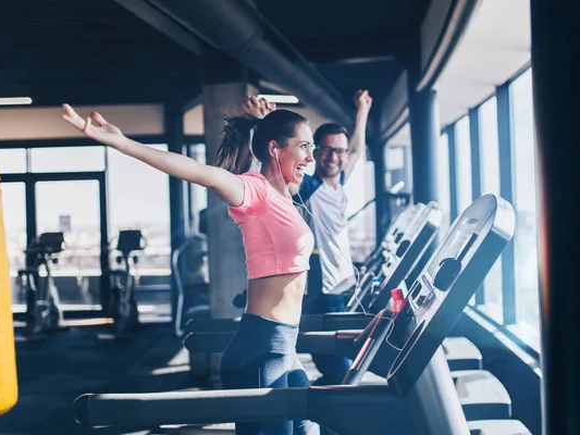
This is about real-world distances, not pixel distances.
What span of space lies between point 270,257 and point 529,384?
2429 millimetres

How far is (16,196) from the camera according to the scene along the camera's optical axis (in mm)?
7465

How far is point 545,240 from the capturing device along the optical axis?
1.37 metres

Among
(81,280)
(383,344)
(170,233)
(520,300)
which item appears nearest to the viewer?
(383,344)

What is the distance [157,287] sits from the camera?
823cm

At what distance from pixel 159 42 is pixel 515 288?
3.63 metres

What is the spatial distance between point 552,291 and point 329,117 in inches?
43.2

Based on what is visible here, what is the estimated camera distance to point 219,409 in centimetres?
116

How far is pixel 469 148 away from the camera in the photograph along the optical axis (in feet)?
18.6

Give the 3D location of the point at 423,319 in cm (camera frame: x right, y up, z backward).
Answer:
(27, -20, -121)

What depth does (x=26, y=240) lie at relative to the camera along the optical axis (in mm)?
7361

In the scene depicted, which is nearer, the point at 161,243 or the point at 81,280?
the point at 161,243

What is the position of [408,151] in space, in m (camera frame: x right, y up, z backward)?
(1.12, 0.62, -5.68)

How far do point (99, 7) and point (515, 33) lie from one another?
289 cm

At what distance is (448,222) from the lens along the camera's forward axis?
20.8 ft

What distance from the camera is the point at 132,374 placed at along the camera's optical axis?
5252 mm

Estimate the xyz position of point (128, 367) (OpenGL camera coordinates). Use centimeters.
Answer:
(-149, -138, -556)

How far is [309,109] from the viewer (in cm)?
199

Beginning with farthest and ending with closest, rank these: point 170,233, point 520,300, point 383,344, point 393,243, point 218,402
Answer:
point 170,233 > point 520,300 > point 393,243 > point 383,344 > point 218,402

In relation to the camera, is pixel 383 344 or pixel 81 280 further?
pixel 81 280

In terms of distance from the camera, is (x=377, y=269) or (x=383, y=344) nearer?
(x=383, y=344)

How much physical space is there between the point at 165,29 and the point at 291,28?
3.18 feet

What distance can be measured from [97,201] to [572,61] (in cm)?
634
